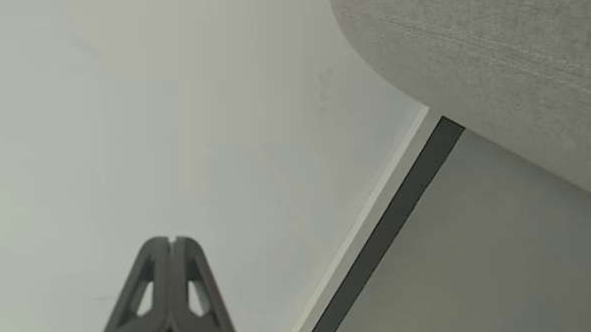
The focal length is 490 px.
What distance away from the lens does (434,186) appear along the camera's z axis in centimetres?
72.7

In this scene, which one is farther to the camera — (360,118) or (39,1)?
(360,118)

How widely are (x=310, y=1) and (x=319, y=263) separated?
35.3cm

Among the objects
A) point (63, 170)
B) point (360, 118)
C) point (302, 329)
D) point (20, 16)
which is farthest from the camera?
point (302, 329)

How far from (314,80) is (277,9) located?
0.095 metres

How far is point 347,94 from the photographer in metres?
0.633

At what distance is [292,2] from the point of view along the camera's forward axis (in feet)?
1.864

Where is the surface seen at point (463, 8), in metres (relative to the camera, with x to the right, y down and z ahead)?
(0.081, -0.078, 0.276)

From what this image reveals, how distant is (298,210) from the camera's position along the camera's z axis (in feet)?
2.205

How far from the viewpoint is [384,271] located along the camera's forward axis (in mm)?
753

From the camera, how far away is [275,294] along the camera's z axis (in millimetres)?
711

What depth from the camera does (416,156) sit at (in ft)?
2.264

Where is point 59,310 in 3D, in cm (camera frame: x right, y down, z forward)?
(-32.2, 19.8, 60.2)

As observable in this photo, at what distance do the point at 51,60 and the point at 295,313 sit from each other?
0.495m

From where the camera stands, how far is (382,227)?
0.718m

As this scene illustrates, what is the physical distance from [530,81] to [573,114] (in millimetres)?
24

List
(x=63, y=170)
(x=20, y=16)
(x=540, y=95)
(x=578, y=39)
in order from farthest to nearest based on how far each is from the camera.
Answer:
(x=63, y=170) > (x=20, y=16) > (x=540, y=95) > (x=578, y=39)

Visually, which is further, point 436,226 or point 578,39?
point 436,226

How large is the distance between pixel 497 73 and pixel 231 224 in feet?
1.428

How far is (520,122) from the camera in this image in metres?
0.276

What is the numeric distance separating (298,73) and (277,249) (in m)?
0.241

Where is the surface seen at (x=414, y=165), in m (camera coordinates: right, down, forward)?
(0.151, 0.001, 0.694)

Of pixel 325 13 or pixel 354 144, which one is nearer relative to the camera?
pixel 325 13
